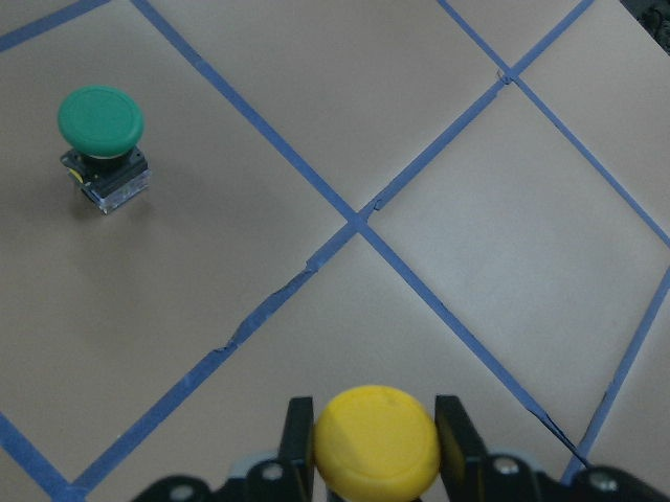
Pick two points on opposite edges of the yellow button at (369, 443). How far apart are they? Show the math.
Physical size ≈ 3.5 cm
Opposite edges: (314, 443), (438, 443)
Size in the image = 438 − 314 = 124 px
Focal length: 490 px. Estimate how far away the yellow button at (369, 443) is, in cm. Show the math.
Distance from the camera = focal length × physical size / size in the image = 490 × 3.5 / 124 = 13.8 cm
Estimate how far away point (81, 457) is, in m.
0.251
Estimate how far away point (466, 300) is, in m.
0.361
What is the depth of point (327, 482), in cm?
13.2
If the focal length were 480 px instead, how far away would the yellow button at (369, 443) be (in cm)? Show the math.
Distance from the camera = focal length × physical size / size in the image = 480 × 3.5 / 124 = 13.5 cm
